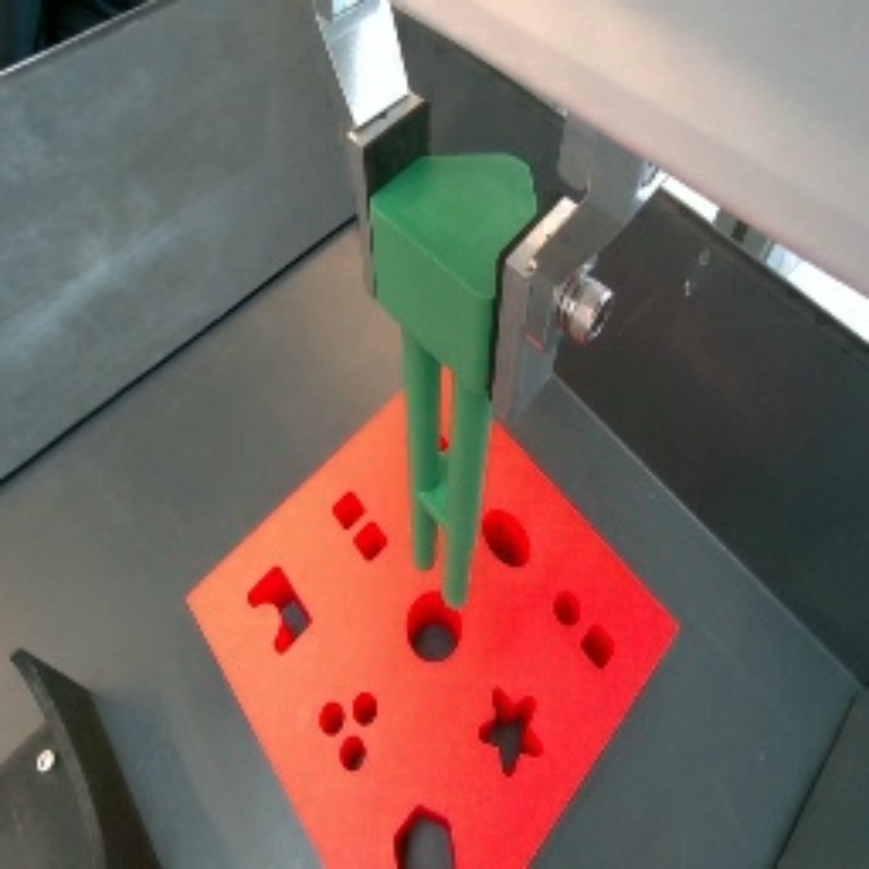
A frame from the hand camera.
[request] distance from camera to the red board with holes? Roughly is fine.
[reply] About 32 cm
